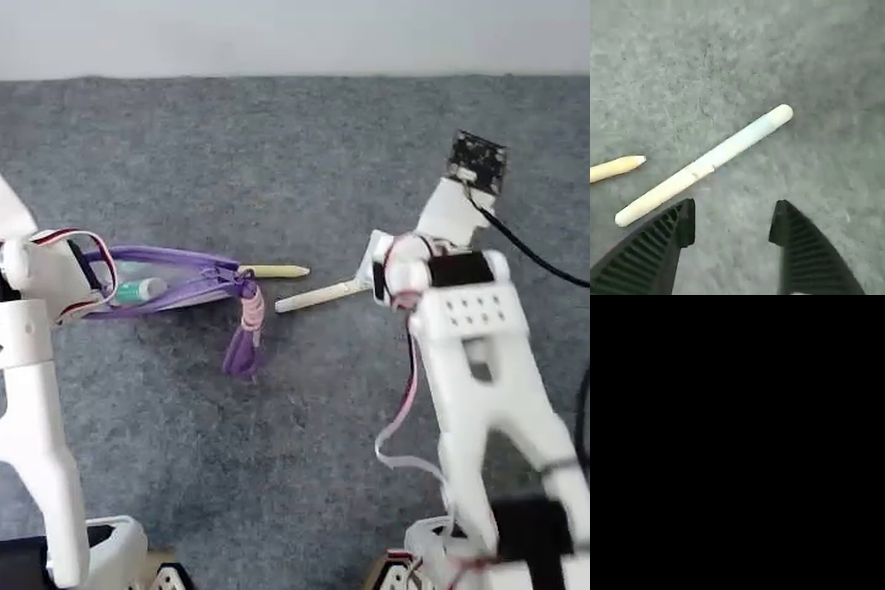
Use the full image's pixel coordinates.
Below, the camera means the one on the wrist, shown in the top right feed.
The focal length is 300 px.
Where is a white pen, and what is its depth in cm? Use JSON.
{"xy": [705, 165], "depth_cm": 19.9}
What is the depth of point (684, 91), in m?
0.219
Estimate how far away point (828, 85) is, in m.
0.195
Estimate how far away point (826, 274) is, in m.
0.089
